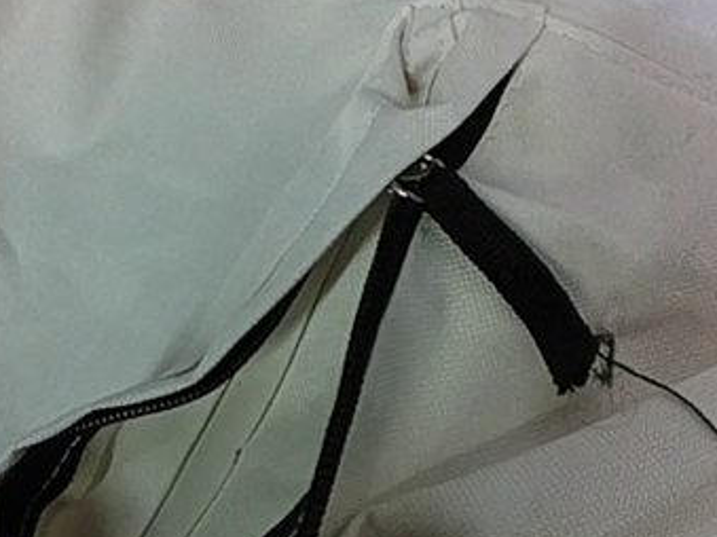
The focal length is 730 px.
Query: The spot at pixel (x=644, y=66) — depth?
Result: 9.5 in
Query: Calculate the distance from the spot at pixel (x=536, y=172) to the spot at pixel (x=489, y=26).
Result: 2.0 in
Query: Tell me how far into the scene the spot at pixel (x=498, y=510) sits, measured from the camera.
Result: 8.3 in
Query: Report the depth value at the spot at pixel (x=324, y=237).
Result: 8.5 in
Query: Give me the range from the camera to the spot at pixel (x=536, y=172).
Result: 9.4 in
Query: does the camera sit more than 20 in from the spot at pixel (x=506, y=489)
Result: nope
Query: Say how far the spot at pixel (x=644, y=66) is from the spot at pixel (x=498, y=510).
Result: 6.3 in
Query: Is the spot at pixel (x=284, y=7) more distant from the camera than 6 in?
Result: yep
